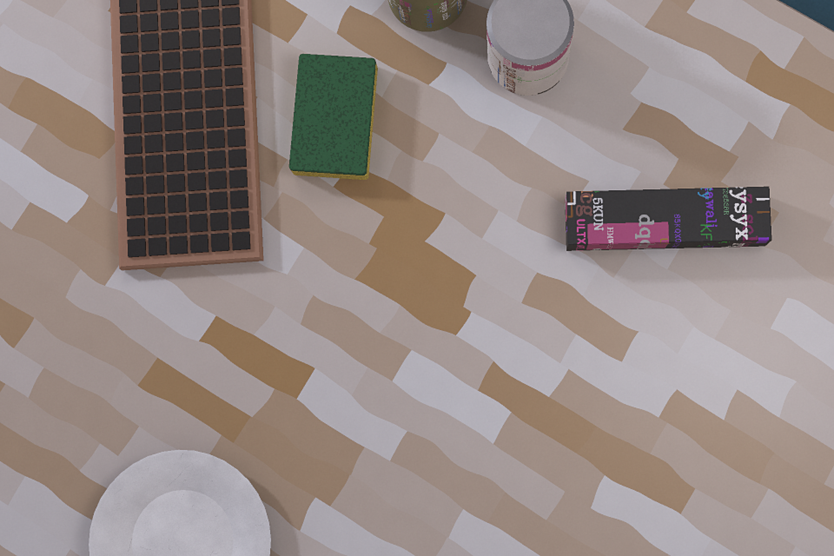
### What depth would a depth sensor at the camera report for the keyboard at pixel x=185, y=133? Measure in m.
That's 1.40 meters.

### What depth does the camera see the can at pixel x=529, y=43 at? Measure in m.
The depth is 1.29 meters.

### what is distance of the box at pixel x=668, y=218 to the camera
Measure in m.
Somewhere near 1.34 meters.

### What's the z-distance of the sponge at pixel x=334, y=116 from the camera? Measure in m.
It's roughly 1.38 meters from the lens.

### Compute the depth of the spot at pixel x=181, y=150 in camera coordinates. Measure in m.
The depth is 1.40 meters.

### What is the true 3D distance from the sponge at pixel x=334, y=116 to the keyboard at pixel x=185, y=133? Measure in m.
About 0.14 meters, straight-line.

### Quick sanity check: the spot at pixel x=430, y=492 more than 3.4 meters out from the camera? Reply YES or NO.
NO

